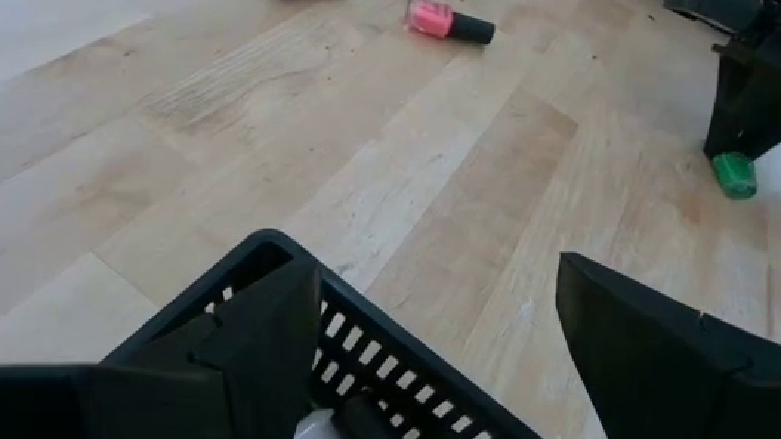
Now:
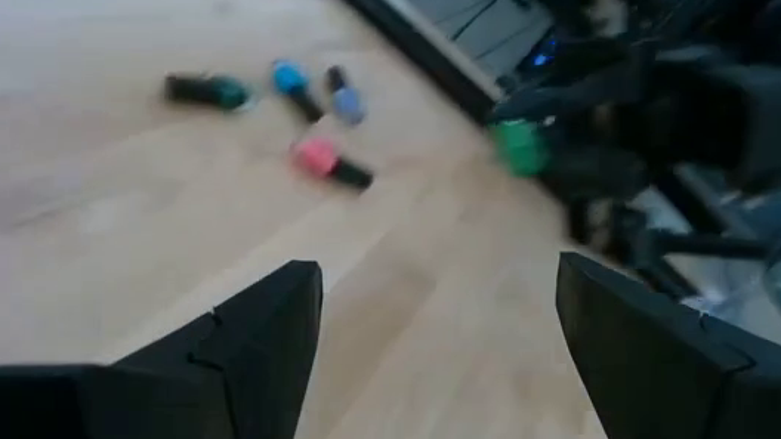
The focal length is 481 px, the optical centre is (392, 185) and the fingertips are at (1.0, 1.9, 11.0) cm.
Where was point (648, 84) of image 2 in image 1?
out of view
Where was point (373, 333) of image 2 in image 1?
[526, 178]
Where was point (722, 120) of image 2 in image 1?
out of view
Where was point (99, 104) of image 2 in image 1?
[220, 13]
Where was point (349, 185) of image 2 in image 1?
[470, 43]
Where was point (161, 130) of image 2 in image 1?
[279, 27]
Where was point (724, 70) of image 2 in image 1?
out of view
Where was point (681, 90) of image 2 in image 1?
out of view
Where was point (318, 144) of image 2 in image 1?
[430, 8]
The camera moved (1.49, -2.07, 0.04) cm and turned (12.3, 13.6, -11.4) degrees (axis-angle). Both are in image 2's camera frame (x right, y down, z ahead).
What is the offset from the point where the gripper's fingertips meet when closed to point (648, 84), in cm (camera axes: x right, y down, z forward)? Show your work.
Same point in image 1: out of view, so can't triangulate
Depth ≈ 24.4 cm
Right of the camera = (x - centre x) × depth / focal length = (648 - 392) × 24.4 / 481 = 13.0 cm
Down from the camera = (y - centre y) × depth / focal length = (84 - 185) × 24.4 / 481 = -5.1 cm
From the fingertips = (right, down, depth) - fingertips = (13.0, -5.1, 24.4) - (1.0, 1.9, 11.0) = (12.0, -7.0, 13.4) cm
Would closing now pinch that exact spot? no
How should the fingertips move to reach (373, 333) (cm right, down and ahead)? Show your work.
Same point in image 1: (526, 178)
Lens distortion: small
With the camera's turn undone = (526, 178) rotated by (-12.3, -13.6, 11.4) degrees = (399, 296)
Disparity in y = 296 - 333 = -37 px
Pixels from centre = 296 - 185 = 111 px
Depth = (focal length × move down - pixels from centre × move ahead) / disparity = (481 × (-2.07) - 111 × 0.04) / (-37) = (-995.67 - 4.44) / (-37) = -1000.11 / (-37) = 27.0 cm
Right of the camera = (x - centre x) × depth / focal length = (373 - 392) × 27.0 / 481 = -1.1 cm
Down from the camera = (y - centre y) × depth / focal length = (333 - 185) × 27.0 / 481 = 8.3 cm
From the fingertips = (right, down, depth) - fingertips = (-1.1, 8.3, 27.0) - (1.0, 1.9, 11.0) = (-2.1, 6.4, 16.0) cm
Would closing now pinch that exact spot? no
